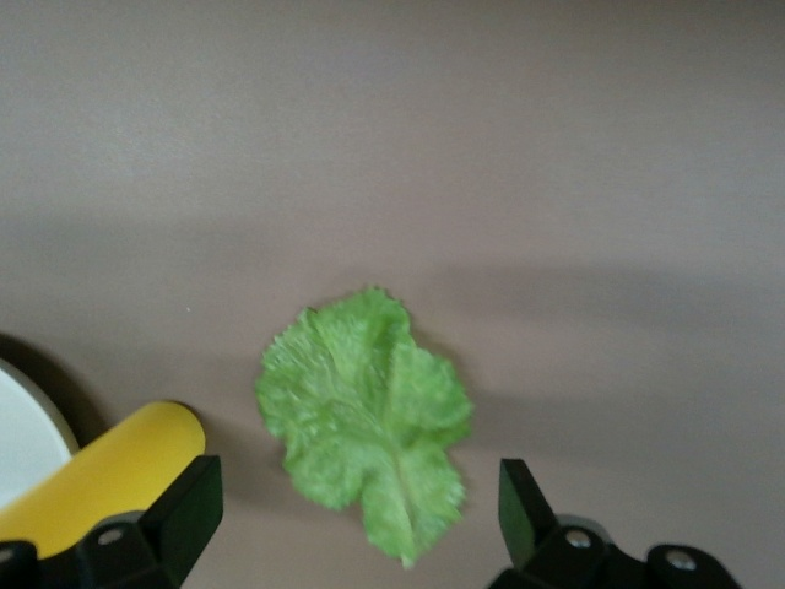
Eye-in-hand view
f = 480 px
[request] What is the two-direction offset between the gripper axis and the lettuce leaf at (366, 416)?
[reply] 5 millimetres to the left, 24 millimetres down
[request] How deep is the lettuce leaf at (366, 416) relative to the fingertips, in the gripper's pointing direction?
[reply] Approximately 114 millimetres
